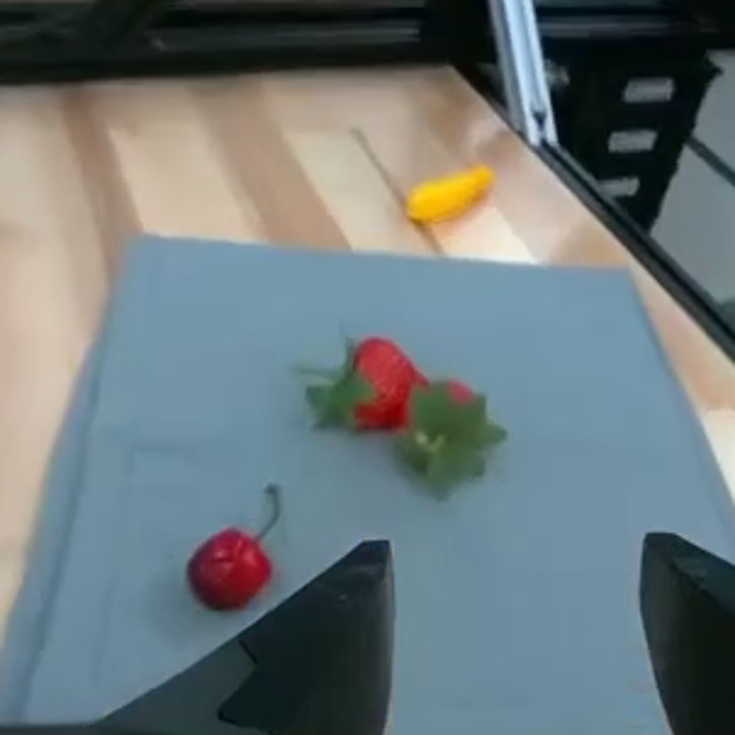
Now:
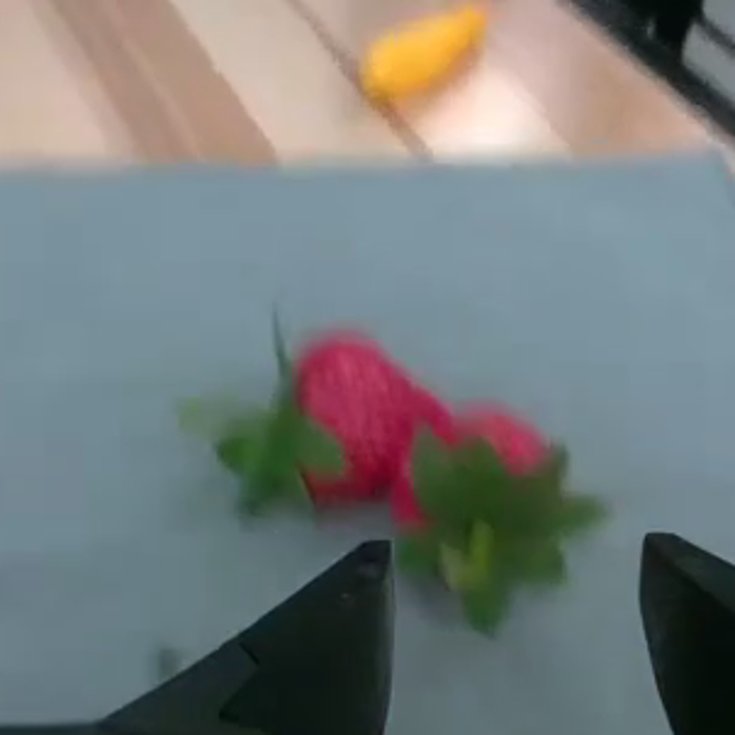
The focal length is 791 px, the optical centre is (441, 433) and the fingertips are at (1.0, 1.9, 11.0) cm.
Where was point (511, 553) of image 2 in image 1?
[456, 455]
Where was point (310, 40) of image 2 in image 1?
[380, 184]
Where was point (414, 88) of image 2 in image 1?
[441, 219]
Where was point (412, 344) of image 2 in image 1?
[419, 351]
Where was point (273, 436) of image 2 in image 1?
[338, 387]
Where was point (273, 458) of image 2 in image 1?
[336, 398]
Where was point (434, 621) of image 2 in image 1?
[411, 491]
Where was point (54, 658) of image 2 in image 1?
[212, 483]
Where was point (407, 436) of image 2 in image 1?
[408, 392]
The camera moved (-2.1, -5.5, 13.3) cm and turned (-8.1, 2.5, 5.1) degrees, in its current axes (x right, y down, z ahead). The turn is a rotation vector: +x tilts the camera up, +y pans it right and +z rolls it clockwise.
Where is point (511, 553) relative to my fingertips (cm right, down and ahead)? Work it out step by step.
In image 1: (456, 455)
Lens distortion: small
With the camera's turn undone = (456, 455) rotated by (8.1, -2.5, -5.1) degrees = (418, 343)
Parallax in y = 343 − 553 = -210 px
Pixels from centre = 343 − 433 = -90 px
Depth = (focal length × move down − pixels from centre × move ahead) ÷ parallax = (791 × (-5.5) − (-90) × 13.3) ÷ (-210) = (-4350.5 − (-1197)) ÷ (-210) = -3153.5 ÷ (-210) = 15.0 cm
Right of the camera = (x − centre x) × depth ÷ focal length = (511 − 441) × 15.0 ÷ 791 = 1.3 cm
Down from the camera = (y − centre y) × depth ÷ focal length = (553 − 433) × 15.0 ÷ 791 = 2.3 cm
From the fingertips = (right, down, depth) − fingertips = (1.3, 2.3, 15.0) − (1.0, 1.9, 11.0) = (0.3, 0.4, 4.0) cm
Between the fingers? no
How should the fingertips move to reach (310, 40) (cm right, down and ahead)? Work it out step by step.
In image 1: (380, 184)
Lens distortion: small, but there's too little parallax to triangulate reliably
Estimated depth ≈ 27.2 cm
Right of the camera ≈ -4.6 cm
Down from the camera ≈ -13.7 cm
From the fingertips = (right, down, depth) − fingertips = (-4.6, -13.7, 27.2) − (1.0, 1.9, 11.0) = (-5.6, -15.6, 16.2) cm
Between the fingers? no
